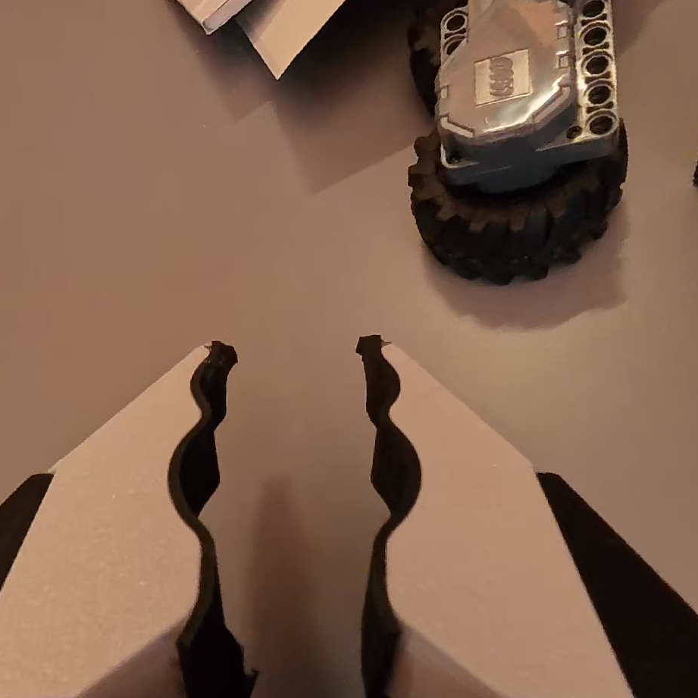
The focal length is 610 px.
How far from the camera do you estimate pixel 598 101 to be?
0.15 metres

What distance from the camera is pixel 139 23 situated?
0.30 m

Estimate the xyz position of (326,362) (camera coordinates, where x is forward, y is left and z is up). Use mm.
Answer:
(185, 8, -6)

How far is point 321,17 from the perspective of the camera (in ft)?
0.66

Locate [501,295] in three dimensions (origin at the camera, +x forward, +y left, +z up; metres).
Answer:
(0.180, -0.042, 0.013)

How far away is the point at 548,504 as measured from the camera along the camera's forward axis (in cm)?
8.9

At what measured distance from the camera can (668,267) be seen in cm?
16.9

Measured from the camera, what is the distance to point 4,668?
0.06 meters

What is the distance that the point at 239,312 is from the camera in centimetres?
20.4

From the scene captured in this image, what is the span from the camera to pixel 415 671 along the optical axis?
0.221ft

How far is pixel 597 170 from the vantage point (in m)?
0.16
